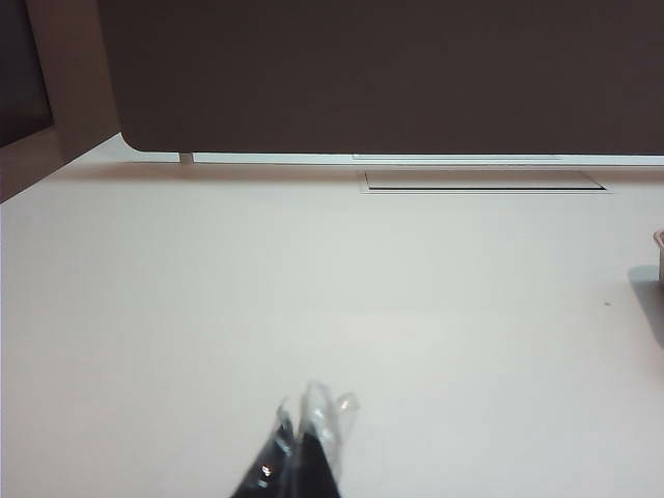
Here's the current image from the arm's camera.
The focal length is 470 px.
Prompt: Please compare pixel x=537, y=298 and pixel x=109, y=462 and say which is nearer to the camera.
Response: pixel x=109, y=462

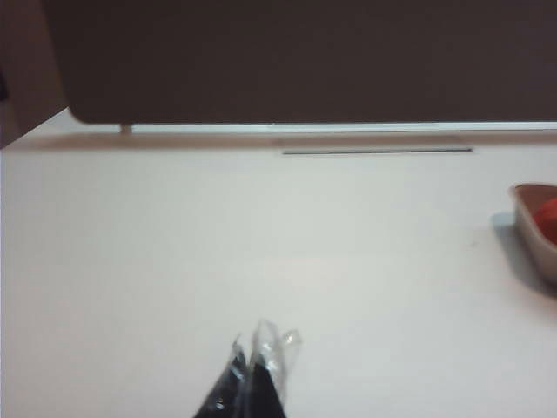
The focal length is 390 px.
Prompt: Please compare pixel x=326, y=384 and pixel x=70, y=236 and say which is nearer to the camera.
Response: pixel x=326, y=384

